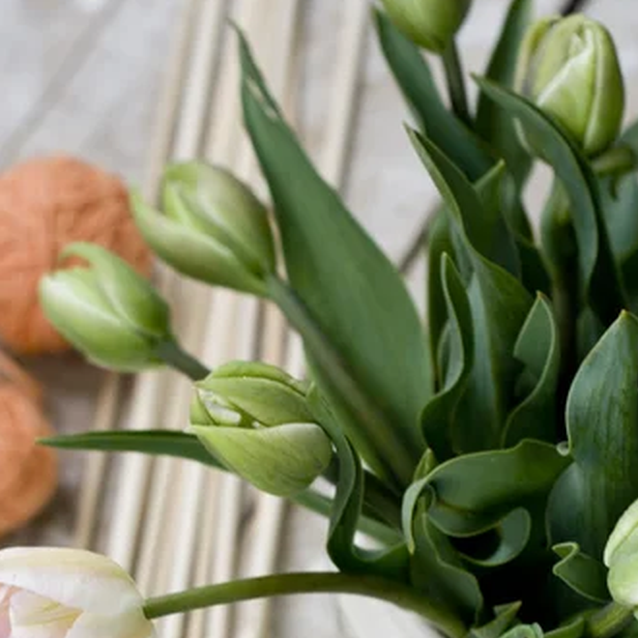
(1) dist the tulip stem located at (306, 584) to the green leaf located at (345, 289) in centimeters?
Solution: Roughly 11.6 cm.
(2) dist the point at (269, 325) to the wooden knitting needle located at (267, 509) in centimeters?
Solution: Roughly 8.6 cm.
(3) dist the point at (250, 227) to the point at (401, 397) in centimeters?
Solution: Roughly 6.4 cm.
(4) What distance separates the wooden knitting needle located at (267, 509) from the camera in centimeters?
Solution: Roughly 79.5 cm.
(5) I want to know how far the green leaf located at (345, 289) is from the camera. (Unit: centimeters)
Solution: Roughly 59.9 cm.
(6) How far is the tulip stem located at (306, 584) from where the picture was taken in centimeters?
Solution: Roughly 51.5 cm.
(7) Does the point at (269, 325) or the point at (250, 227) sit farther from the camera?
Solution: The point at (269, 325).
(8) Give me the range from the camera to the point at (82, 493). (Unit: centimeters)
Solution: Roughly 82.9 cm.
